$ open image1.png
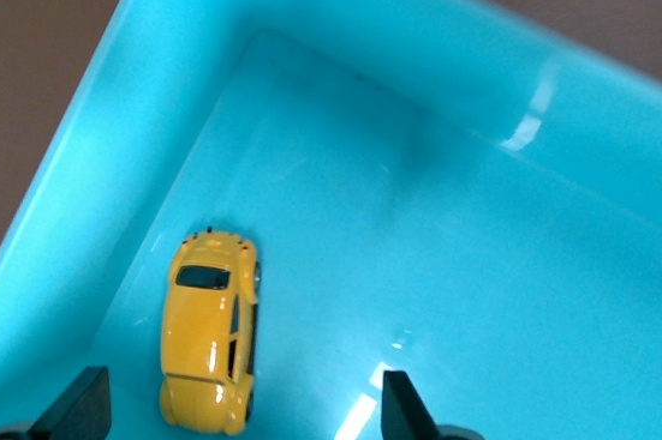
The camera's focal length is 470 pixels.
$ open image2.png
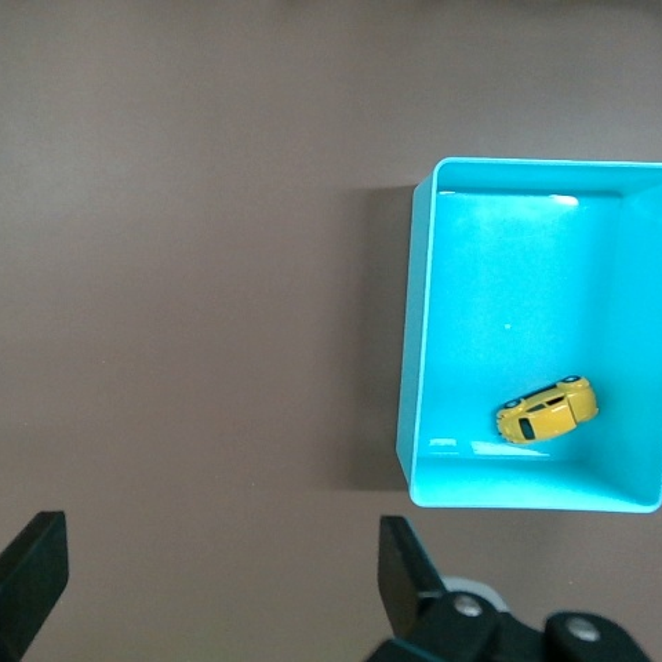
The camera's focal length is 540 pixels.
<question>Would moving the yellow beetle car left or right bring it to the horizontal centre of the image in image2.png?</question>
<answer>left</answer>
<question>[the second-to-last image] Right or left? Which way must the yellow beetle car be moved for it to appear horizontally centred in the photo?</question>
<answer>right</answer>
